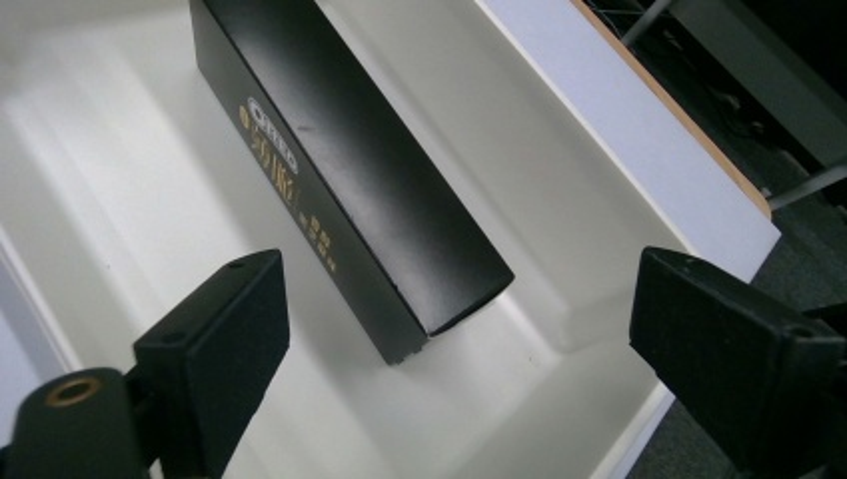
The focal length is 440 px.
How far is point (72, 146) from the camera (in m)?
0.191
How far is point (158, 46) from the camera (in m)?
0.226
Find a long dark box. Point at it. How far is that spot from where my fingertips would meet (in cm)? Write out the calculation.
Where the fingertips would meet: pixel (457, 264), depth: about 11.2 cm
Long dark box: pixel (416, 266), depth: about 16.3 cm
Ahead = object depth - fingertip depth = 16.3 - 11.2 = 5.1 cm
Right of the fingertips: about -1.1 cm
Down from the fingertips: about 0.4 cm
Straight-line distance = sqrt(ahead^2 + right^2 + down^2) = sqrt(5.1^2 + (-1.1)^2 + 0.4^2) = 5.2 cm
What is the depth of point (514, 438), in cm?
19.2
